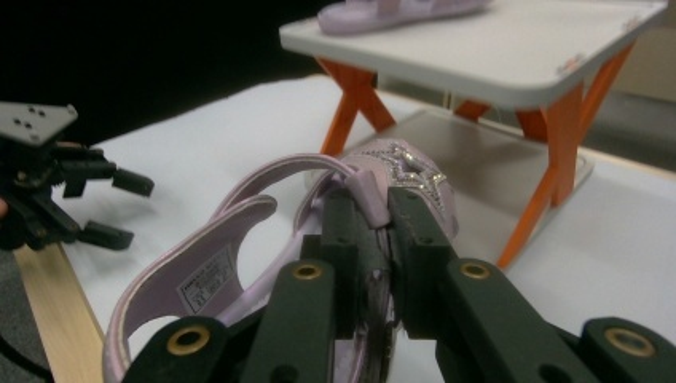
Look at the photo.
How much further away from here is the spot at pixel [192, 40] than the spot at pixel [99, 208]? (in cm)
Around 26.2 centimetres.
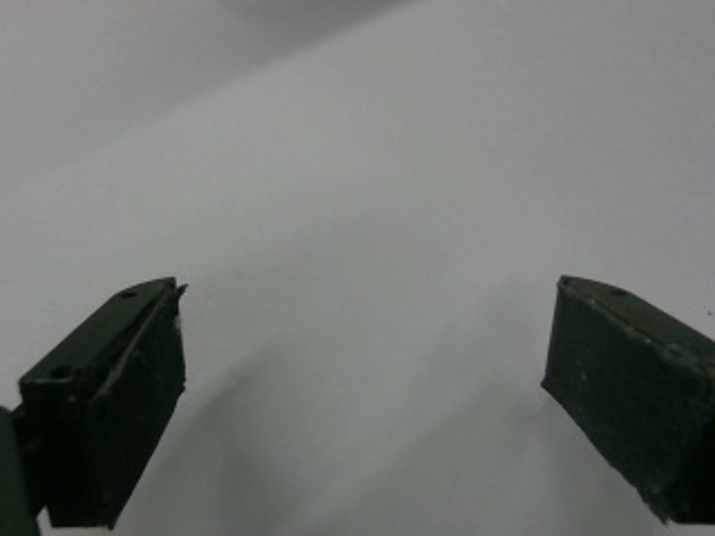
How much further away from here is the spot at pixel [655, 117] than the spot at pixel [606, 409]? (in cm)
Around 9.1 centimetres.
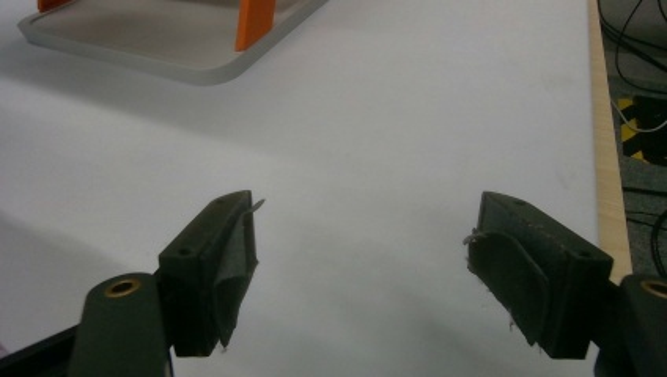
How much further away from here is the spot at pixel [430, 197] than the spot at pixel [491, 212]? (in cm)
Around 7.4 centimetres.
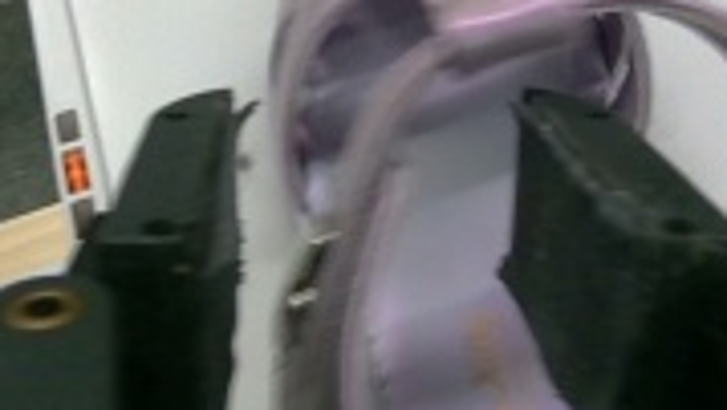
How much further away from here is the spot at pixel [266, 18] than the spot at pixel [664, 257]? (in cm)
Around 14.1 centimetres.
